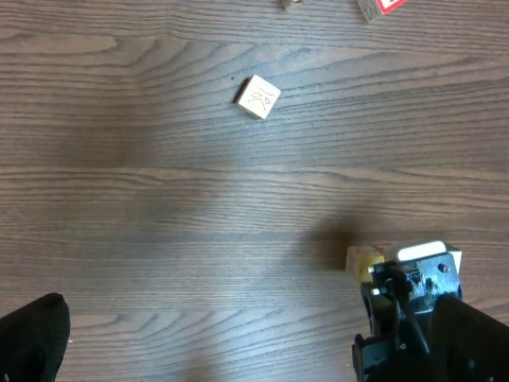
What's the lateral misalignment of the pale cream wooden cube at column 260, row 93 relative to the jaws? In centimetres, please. 1.5 cm right.
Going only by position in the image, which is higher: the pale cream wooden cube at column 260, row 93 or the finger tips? The pale cream wooden cube at column 260, row 93 is higher in the image.
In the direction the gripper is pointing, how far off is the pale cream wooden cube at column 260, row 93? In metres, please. Around 0.251 m to go.
